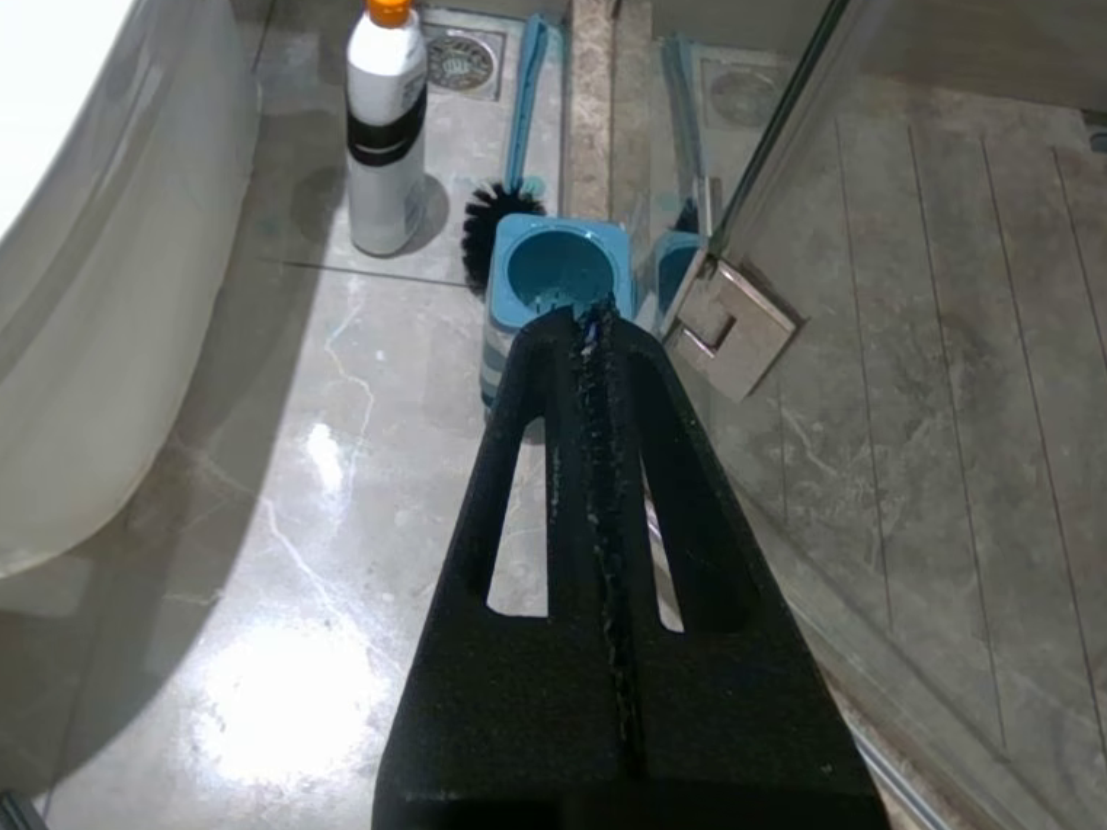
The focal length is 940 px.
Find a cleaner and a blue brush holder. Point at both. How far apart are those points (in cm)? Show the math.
Cleaner: pixel (387, 60), depth ≈ 69.5 cm
Blue brush holder: pixel (562, 259), depth ≈ 72.1 cm
Gap in the image plane ≈ 19.6 cm
Depth gap = 72.1 − 69.5 = 2.6 cm
Distance = √(gap in the image plane² + depth gap²) = √(19.6² + 2.6²) = 19.8 cm
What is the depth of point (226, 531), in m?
0.74
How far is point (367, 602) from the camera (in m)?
0.72
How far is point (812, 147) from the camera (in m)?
0.42
